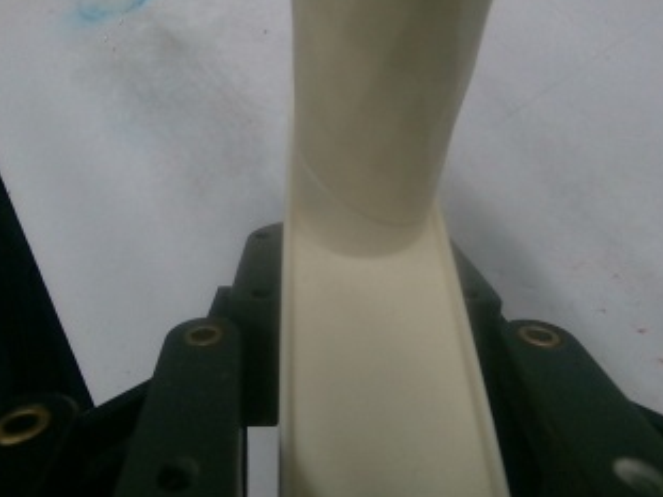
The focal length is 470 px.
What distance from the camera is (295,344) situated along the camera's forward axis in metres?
0.074

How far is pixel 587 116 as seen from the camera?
21.0 centimetres

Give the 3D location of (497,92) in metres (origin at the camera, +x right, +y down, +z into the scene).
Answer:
(0.077, -0.073, 0.220)

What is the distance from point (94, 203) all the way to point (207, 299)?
0.266ft

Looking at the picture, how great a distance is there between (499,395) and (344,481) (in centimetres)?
2.8

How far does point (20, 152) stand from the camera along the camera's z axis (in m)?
0.240

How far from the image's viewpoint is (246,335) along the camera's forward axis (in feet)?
0.262

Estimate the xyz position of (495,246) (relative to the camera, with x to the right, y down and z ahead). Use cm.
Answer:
(6.6, -0.1, 19.2)

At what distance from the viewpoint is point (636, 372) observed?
0.555 feet

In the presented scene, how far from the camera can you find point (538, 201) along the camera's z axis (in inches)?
7.77

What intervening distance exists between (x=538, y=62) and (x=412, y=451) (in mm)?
215

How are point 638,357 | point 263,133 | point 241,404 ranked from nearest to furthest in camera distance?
point 241,404, point 638,357, point 263,133

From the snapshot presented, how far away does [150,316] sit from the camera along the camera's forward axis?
197 millimetres

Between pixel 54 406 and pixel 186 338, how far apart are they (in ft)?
0.065

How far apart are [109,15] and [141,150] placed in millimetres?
106

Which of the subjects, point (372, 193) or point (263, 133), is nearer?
point (372, 193)

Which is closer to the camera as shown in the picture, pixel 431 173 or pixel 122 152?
pixel 431 173

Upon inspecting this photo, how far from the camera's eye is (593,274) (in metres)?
0.184

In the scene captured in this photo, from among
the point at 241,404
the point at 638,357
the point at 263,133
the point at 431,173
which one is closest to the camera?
the point at 241,404

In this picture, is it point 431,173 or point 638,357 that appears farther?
point 638,357

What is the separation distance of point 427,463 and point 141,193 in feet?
0.649

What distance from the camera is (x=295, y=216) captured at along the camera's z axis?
9.0 centimetres

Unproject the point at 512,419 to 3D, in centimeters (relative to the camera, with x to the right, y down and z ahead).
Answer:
(2.6, 2.5, 6.8)
